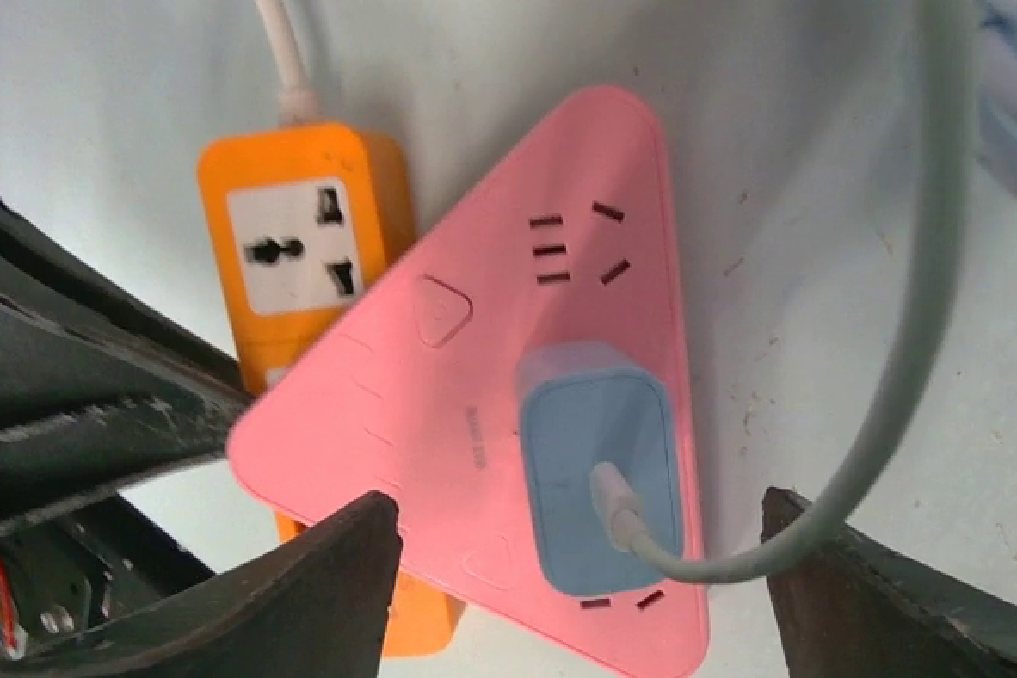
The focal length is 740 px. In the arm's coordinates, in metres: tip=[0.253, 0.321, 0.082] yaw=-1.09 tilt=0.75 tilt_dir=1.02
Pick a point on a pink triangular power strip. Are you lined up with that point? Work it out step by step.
Pink triangular power strip: pixel (542, 267)
Spot straight below the gripper: (579, 501)
Gap right in the image ≈ -0.021 m
Gap up in the image ≈ 0.045 m
Image right, in the arm's axes = (cos(yaw), sin(yaw)) = (cos(-1.09), sin(-1.09)) = (0.462, -0.887)
Image up, in the arm's axes = (-sin(yaw), cos(yaw)) = (0.887, 0.462)
Move = gap right × image right + gap up × image up = -0.021 × (0.462, -0.887) + 0.045 × (0.887, 0.462) = (0.030, 0.039) m
Target = tip + move = (0.253, 0.321) + (0.030, 0.039) = (0.283, 0.360) m
Distance to move = √(0.030² + 0.039²) = 0.049 m
Lined up (within 0.02 m)? 0.049 ≥ 0.02, so no
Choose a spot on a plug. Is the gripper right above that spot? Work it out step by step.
Plug: pixel (594, 400)
Spot straight below the gripper: (579, 501)
Gap right in the image ≈ 0.008 m
Gap up in the image ≈ 0.025 m
Image right, in the arm's axes = (cos(yaw), sin(yaw)) = (cos(-1.09), sin(-1.09)) = (0.462, -0.887)
Image up, in the arm's axes = (-sin(yaw), cos(yaw)) = (0.887, 0.462)
Move = gap right × image right + gap up × image up = 0.008 × (0.462, -0.887) + 0.025 × (0.887, 0.462) = (0.026, 0.004) m
Target = tip + move = (0.253, 0.321) + (0.026, 0.004) = (0.279, 0.325) m
Distance to move = √(0.026² + 0.004²) = 0.026 m
Lined up (within 0.02 m)? 0.026 ≥ 0.02, so no
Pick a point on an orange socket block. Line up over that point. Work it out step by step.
Orange socket block: pixel (305, 188)
Spot straight below the gripper: (579, 501)
Gap right in the image ≈ -0.094 m
Gap up in the image ≈ 0.062 m
Image right, in the arm's axes = (cos(yaw), sin(yaw)) = (cos(-1.09), sin(-1.09)) = (0.462, -0.887)
Image up, in the arm's axes = (-sin(yaw), cos(yaw)) = (0.887, 0.462)
Move = gap right × image right + gap up × image up = -0.094 × (0.462, -0.887) + 0.062 × (0.887, 0.462) = (0.012, 0.112) m
Target = tip + move = (0.253, 0.321) + (0.012, 0.112) = (0.265, 0.433) m
Distance to move = √(0.012² + 0.112²) = 0.113 m
Lined up before the move (within 0.02 m)? 0.113 ≥ 0.02, so no
